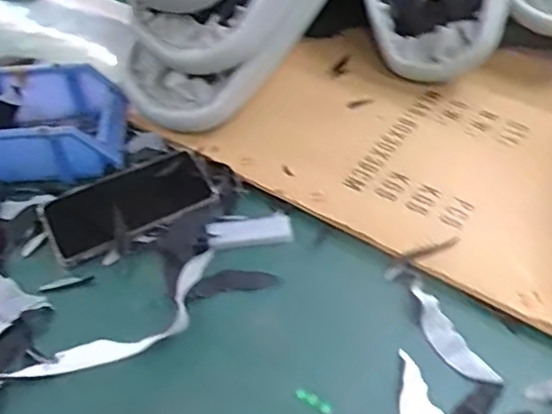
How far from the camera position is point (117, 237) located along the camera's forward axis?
2.044 feet

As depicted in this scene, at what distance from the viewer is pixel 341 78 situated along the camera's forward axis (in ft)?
2.56

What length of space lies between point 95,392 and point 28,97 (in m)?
0.35

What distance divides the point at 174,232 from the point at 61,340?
0.14 m

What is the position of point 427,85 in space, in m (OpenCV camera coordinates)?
(0.183, -0.147, 0.780)

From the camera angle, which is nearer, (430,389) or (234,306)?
(430,389)

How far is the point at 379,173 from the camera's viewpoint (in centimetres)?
67.1

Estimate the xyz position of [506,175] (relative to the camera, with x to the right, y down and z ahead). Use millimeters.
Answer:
(232, -32, 658)

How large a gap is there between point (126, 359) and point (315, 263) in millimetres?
194

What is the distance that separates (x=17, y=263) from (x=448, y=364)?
404 millimetres

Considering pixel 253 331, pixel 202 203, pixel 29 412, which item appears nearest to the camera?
pixel 29 412

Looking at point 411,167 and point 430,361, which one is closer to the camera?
point 430,361

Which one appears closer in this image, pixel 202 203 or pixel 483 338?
pixel 483 338

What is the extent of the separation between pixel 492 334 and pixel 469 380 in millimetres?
50

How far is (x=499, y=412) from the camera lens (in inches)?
20.18

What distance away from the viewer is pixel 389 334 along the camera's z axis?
0.56 m

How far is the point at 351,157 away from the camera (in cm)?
68.4

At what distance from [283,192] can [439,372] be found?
0.23 metres

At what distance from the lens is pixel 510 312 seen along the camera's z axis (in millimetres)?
571

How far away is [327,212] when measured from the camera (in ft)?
2.13

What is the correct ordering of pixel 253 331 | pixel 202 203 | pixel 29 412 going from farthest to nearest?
pixel 202 203 → pixel 253 331 → pixel 29 412

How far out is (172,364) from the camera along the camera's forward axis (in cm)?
55.1

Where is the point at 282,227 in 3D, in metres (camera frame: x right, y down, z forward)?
(0.006, 0.020, 0.637)
